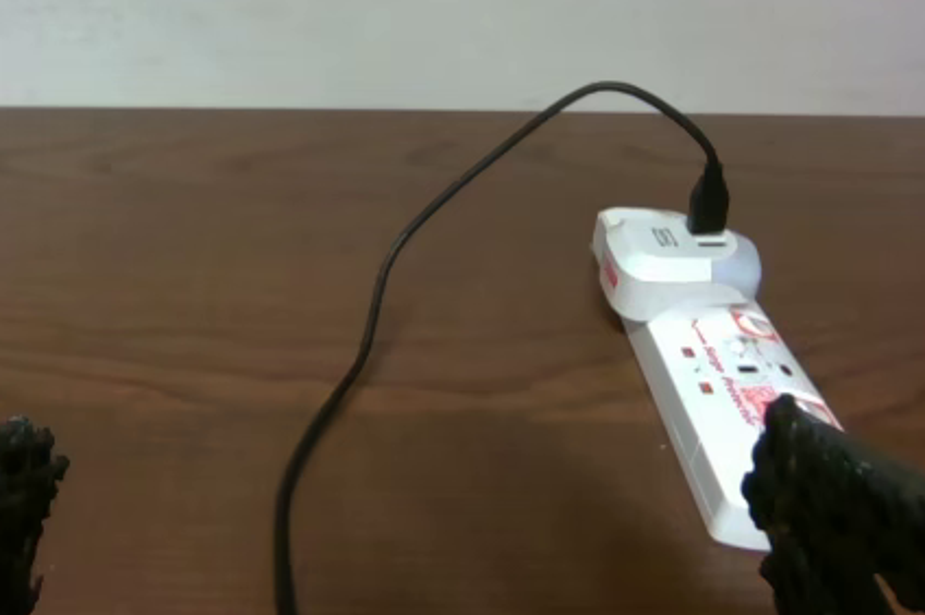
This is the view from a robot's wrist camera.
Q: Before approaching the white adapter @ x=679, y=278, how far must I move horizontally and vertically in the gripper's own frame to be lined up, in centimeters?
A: Right by 12.9 centimeters and down by 8.1 centimeters
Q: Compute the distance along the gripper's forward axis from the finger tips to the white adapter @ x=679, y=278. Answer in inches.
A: 8.0 inches
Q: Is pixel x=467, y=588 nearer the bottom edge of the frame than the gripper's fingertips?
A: Yes
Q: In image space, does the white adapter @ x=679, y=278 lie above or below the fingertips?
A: Above
